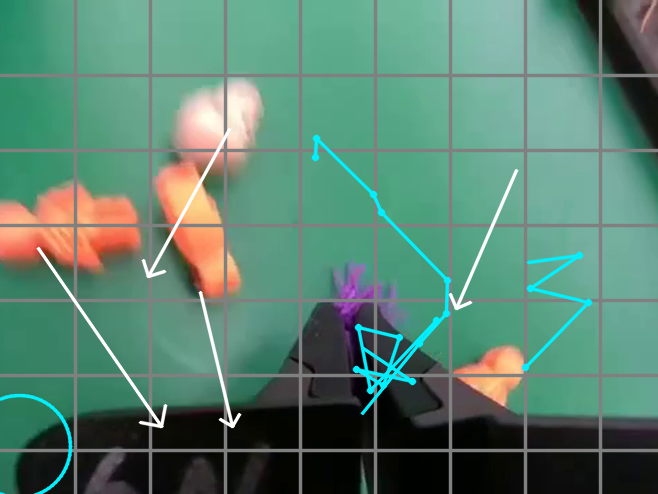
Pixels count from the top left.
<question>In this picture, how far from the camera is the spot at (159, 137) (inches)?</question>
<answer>5.7</answer>
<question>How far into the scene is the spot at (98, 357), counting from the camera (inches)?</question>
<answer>4.6</answer>
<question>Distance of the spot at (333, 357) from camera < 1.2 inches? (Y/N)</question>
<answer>N.</answer>
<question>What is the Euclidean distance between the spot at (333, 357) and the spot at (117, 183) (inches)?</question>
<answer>3.8</answer>
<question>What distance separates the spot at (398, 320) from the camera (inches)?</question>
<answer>6.1</answer>
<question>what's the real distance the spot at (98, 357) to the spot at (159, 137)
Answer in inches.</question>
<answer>2.8</answer>
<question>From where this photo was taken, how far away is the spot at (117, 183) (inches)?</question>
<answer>5.3</answer>
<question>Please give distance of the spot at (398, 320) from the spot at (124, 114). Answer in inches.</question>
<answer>4.5</answer>
